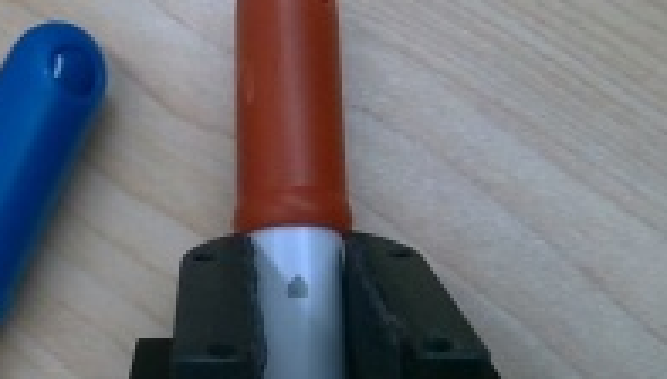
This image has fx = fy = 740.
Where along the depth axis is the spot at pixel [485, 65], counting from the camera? The spot at pixel [485, 65] sits about 12.9 centimeters away.
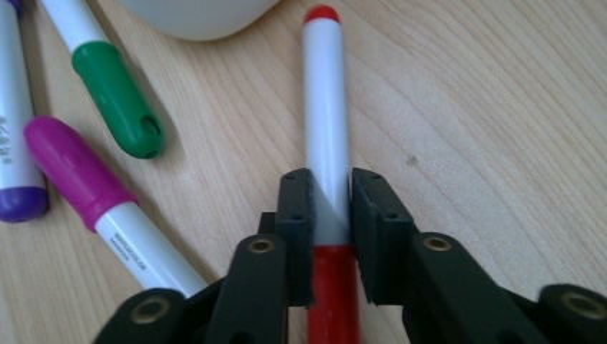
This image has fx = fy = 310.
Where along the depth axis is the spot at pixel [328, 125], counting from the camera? The spot at pixel [328, 125] sits about 9.1 centimeters away.
